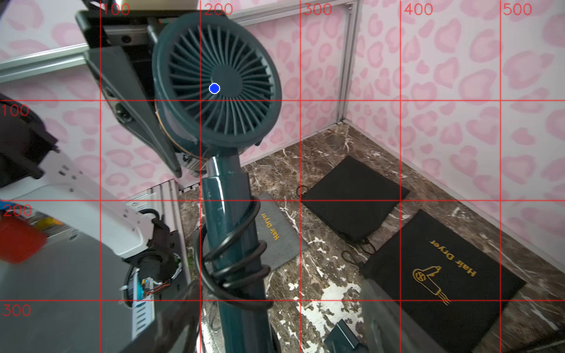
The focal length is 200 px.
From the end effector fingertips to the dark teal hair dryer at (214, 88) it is 10.0 cm.
